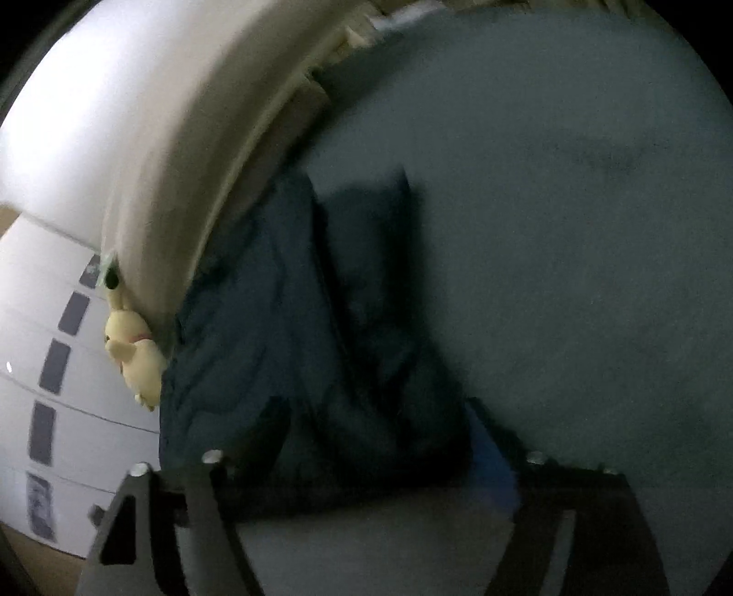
Along the camera's depth axis, how much farther is the surface at (183, 147) than the surface at (449, 267)? Use cm. Roughly is fine.
Answer: Roughly 15 cm
Is distance camera to the surface at (378, 155) smaller than 50 cm? Yes or no?
Answer: Yes
Which of the two, the surface at (256, 197) or the surface at (253, 157), is further from the camera?
Answer: The surface at (256, 197)
